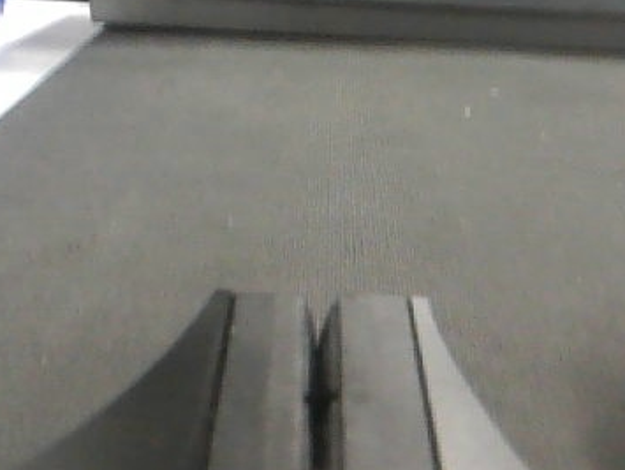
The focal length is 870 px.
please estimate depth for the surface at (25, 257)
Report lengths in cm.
46.5

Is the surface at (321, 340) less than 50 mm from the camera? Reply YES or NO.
NO

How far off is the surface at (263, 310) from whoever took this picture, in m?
0.109

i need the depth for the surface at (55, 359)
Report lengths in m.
0.376

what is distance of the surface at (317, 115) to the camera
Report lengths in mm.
712

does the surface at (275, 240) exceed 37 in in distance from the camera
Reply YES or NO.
NO

